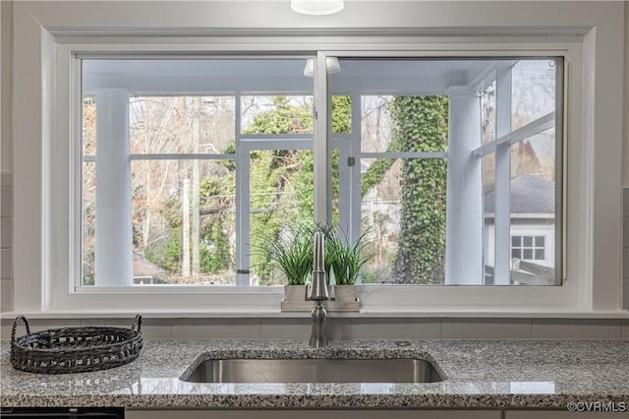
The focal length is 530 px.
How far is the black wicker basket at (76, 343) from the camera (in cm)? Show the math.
Edges: (9, 344), (143, 342)
Real size ≈ 36.1 cm
Size in the image = √((143 - 9)² + (344 - 342)²) = 134 px
Depth = focal length · real size / size in the image = 530 · 36.1 / 134 = 142.8 cm
